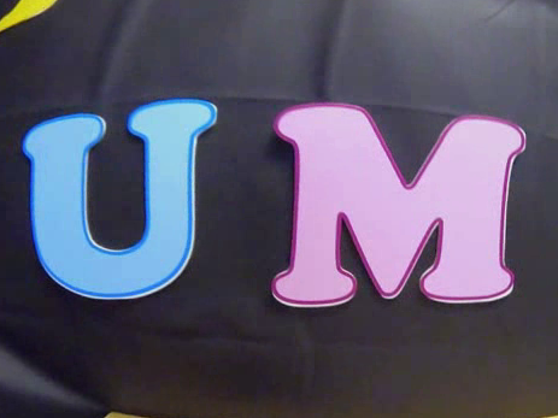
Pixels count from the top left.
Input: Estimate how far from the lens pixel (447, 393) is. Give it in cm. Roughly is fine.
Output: Looks like 50 centimeters.
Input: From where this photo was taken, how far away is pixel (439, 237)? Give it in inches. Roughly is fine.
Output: Depth: 19 inches.
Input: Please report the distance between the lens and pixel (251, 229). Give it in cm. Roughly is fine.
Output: Its depth is about 52 centimeters.
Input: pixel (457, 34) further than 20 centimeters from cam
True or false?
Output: True.
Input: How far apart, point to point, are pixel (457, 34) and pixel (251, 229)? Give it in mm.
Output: ~443 millimeters
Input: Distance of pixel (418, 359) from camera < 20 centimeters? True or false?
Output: False.
